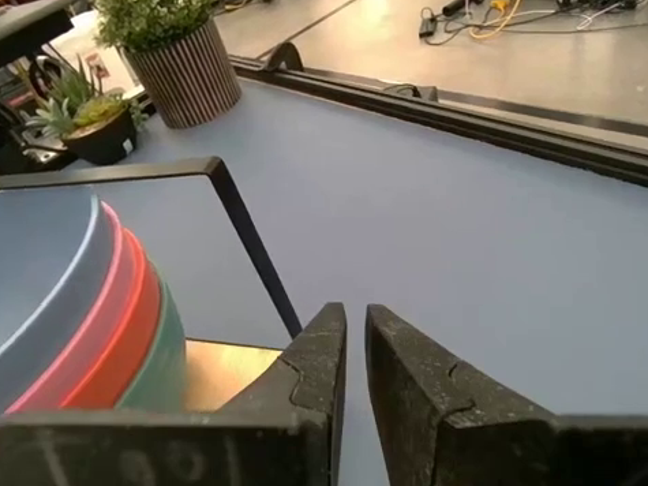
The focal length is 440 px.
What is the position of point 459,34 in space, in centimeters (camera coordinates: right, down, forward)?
(82.6, -127.4, 272.4)

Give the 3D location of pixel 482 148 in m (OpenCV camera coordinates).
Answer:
(0.149, -0.089, 0.421)

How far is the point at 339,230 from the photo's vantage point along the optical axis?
393 millimetres

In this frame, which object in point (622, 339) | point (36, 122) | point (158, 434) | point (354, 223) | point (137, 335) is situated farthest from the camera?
point (36, 122)

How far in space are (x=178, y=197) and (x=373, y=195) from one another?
24.0 cm

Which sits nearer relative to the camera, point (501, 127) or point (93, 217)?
point (93, 217)

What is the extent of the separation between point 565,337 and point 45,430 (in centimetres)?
28.7

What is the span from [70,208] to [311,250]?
0.205 m

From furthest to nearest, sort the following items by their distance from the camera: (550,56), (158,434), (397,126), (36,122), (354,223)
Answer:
1. (550,56)
2. (36,122)
3. (397,126)
4. (354,223)
5. (158,434)

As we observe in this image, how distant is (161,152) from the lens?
0.622 metres

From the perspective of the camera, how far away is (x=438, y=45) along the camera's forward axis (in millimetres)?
2695

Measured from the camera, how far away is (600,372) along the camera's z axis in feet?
0.799

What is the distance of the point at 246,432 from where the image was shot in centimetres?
3.4

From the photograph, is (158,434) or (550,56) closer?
(158,434)

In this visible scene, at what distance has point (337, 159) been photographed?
18.81 inches

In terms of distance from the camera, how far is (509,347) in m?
0.270

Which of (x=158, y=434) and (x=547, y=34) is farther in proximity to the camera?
(x=547, y=34)

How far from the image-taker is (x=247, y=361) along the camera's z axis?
0.258 meters

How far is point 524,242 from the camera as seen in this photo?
326 mm

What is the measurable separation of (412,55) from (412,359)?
292.5cm

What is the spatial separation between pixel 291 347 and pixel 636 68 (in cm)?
246.3

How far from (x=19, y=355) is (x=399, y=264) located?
0.849 feet

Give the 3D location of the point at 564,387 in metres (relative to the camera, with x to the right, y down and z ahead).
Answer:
(0.132, 0.079, 0.243)
